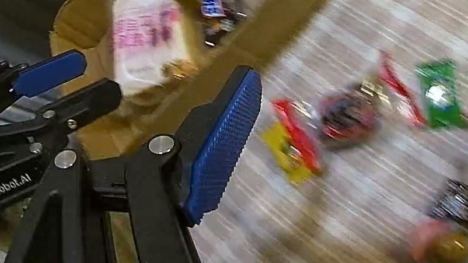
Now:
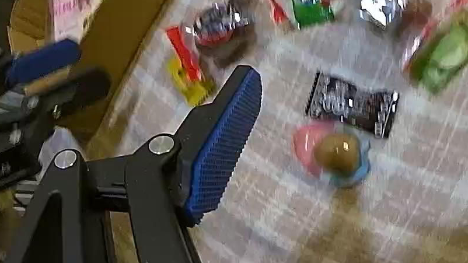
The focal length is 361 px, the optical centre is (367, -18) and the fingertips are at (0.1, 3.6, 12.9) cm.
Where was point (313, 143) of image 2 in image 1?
[428, 239]
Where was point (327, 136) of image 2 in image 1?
[440, 233]
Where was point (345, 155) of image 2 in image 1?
[454, 250]
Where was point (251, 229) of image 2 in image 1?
out of view
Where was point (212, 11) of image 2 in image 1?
[343, 102]
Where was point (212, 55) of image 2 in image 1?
[332, 144]
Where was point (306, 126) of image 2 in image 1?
[421, 222]
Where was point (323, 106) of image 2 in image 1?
[445, 208]
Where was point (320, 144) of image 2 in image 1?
[436, 242]
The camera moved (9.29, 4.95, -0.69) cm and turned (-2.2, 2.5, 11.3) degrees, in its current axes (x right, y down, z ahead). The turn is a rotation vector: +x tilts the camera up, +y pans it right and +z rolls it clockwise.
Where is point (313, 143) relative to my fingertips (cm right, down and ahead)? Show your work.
In image 1: (428, 239)
Lens distortion: too large to triangulate
Estimated depth: about 19.7 cm
Right of the camera: about -3.2 cm
Down from the camera: about 9.6 cm
Offset = (right, down, depth) - fingertips = (-3.2, 9.6, 19.7) - (0.1, 3.6, 12.9) = (-3.3, 6.0, 6.8) cm
Between the fingers? no
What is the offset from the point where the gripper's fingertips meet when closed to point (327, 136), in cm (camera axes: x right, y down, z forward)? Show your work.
In image 1: (440, 233)
Lens distortion: too large to triangulate
Estimated depth: about 19.6 cm
Right of the camera: about -2.4 cm
Down from the camera: about 9.0 cm
Offset = (right, down, depth) - fingertips = (-2.4, 9.0, 19.6) - (0.1, 3.6, 12.9) = (-2.5, 5.4, 6.7) cm
Between the fingers? no
